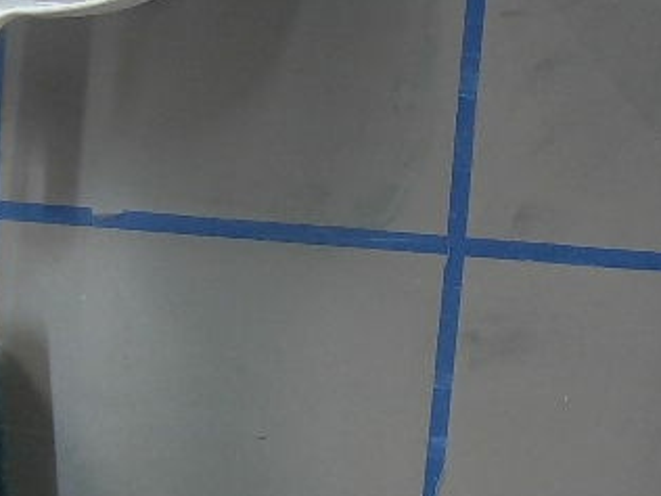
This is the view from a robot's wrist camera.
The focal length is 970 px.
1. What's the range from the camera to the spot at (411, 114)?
Roughly 50.2 cm.
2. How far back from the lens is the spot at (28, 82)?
Roughly 50.8 cm.
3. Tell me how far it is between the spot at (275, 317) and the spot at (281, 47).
Roughly 13.8 cm.
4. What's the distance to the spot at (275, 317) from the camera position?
Roughly 50.6 cm.
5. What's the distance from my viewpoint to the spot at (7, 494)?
Roughly 51.3 cm.
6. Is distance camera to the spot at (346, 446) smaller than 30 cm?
No.
